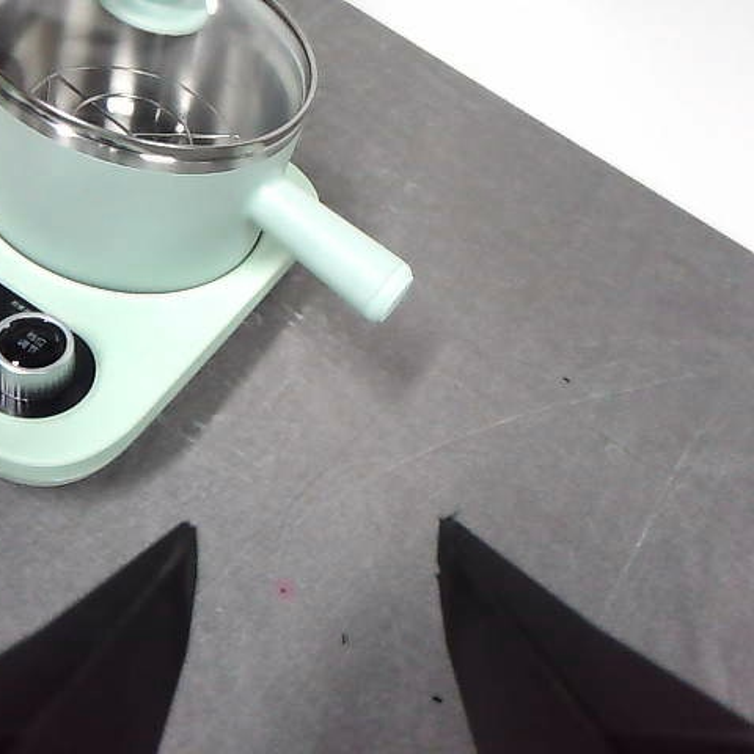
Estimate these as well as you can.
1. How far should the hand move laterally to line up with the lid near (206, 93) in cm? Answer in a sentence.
My estimate is 5.8cm to the left.
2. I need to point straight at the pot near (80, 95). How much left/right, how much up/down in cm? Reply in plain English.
12.2cm to the left and 7.4cm up in the end effector's frame.
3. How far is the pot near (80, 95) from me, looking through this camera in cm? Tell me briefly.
Close to 36.9cm.
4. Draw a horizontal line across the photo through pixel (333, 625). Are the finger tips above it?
Yes.
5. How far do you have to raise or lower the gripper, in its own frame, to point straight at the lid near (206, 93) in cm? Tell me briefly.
Around 7.5cm up, I think.
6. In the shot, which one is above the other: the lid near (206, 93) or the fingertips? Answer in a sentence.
In the shot, the lid near (206, 93) is above the fingertips.
